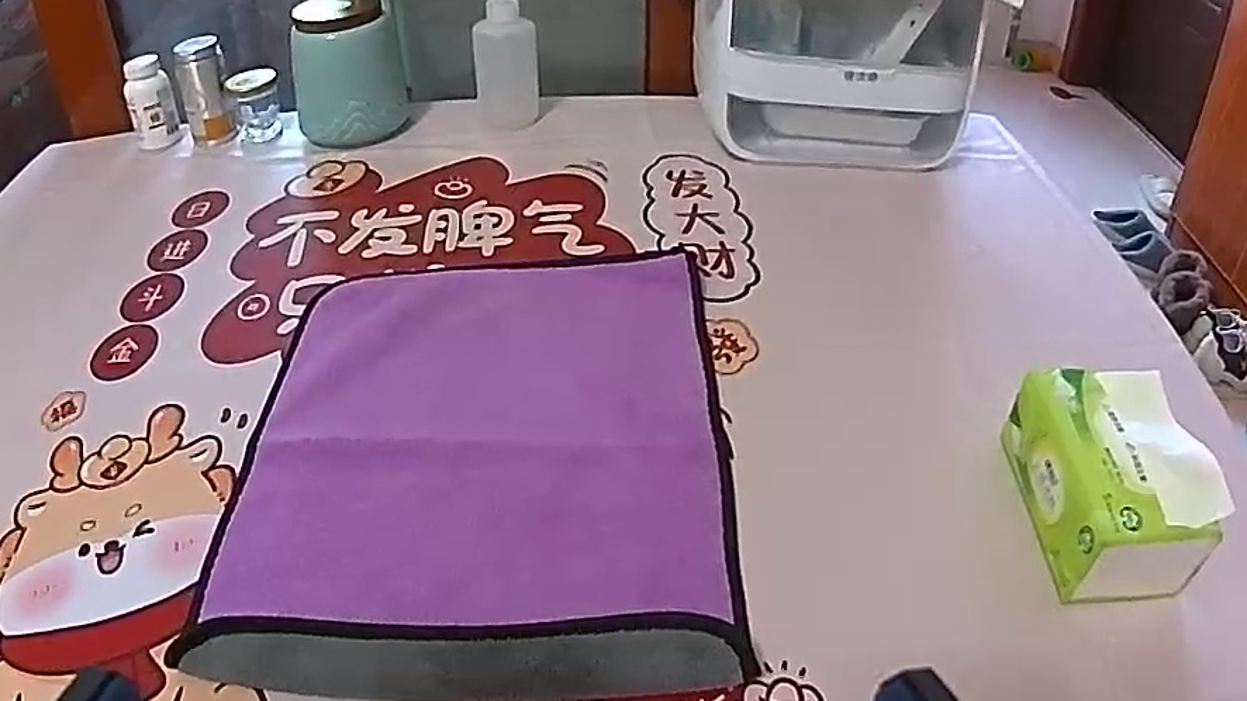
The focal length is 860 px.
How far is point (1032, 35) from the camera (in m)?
2.730
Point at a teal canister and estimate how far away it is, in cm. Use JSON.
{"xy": [351, 99], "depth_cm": 77.9}
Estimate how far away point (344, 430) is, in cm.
53.3
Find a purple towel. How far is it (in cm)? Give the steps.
Location: (484, 486)
Opposite edges: (232, 503), (726, 468)
Size in pixels = √((726 - 232)² + (503 - 468)²) = 495 px
True size ≈ 29.5 cm
Depth = focal length · true size / size in pixels = 860 · 29.5 / 495 = 51.3 cm
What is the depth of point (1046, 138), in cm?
233.8
